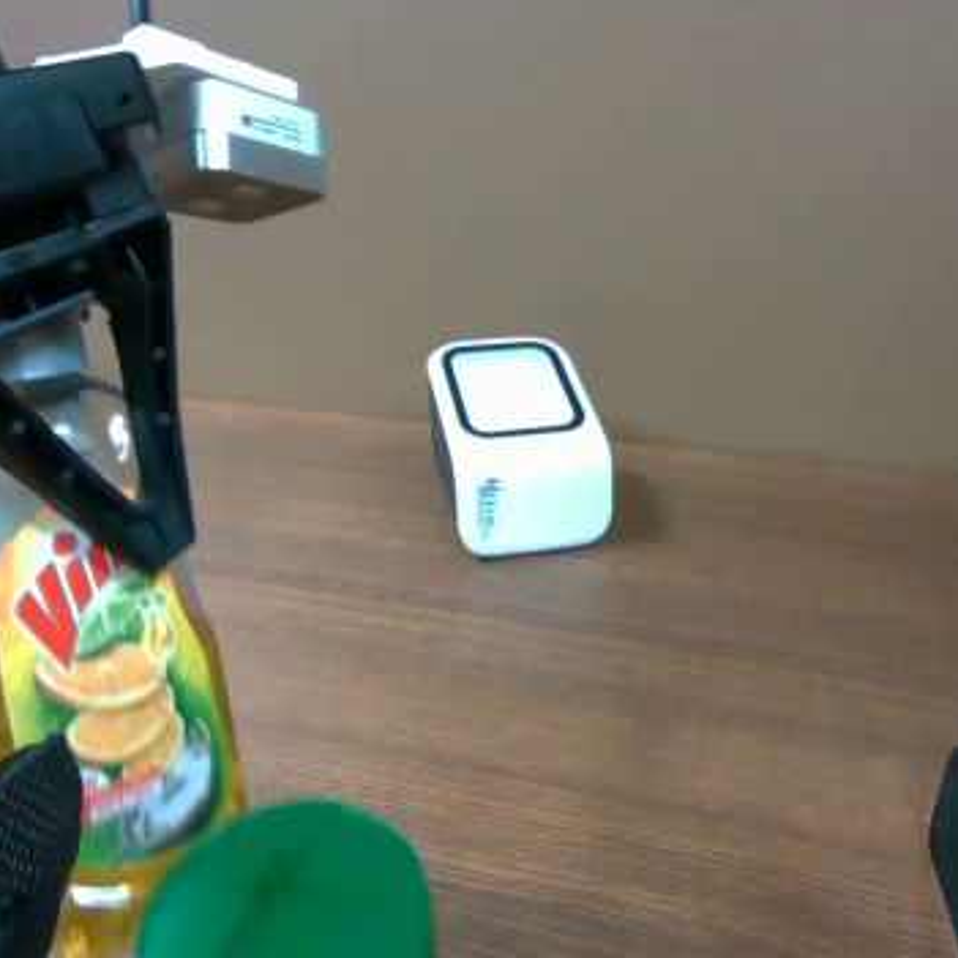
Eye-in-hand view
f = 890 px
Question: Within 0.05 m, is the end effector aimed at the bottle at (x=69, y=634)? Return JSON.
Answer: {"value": false}

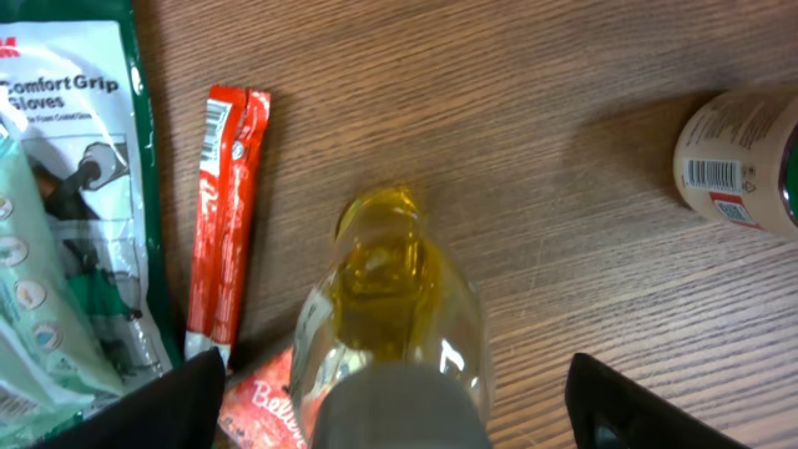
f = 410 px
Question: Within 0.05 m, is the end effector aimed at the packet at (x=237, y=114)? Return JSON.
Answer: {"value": false}

